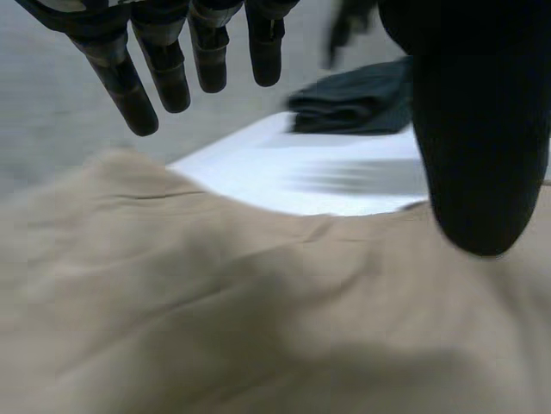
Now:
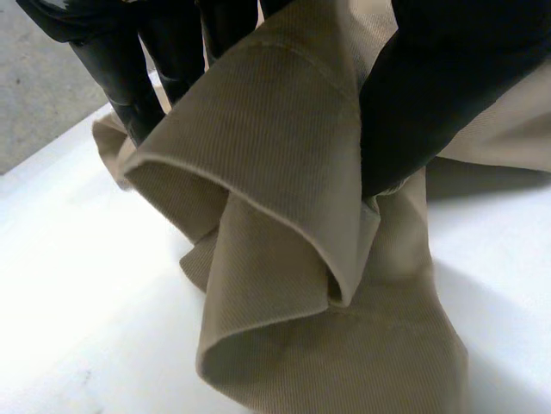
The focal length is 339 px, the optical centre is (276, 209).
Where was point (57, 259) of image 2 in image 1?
out of view
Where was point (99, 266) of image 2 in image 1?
out of view
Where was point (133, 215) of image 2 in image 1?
out of view
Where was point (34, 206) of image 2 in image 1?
out of view
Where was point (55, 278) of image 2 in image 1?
out of view
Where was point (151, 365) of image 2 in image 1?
out of view
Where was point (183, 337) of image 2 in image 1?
out of view
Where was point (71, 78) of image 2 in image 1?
out of view
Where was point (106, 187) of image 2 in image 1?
out of view
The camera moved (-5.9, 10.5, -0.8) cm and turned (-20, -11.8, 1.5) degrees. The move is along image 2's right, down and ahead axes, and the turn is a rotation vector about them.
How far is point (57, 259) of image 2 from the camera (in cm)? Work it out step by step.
Same point in image 1: out of view, so can't triangulate
Depth: about 26.1 cm
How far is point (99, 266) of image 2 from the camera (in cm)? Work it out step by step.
Same point in image 1: out of view, so can't triangulate
Depth: about 23.1 cm
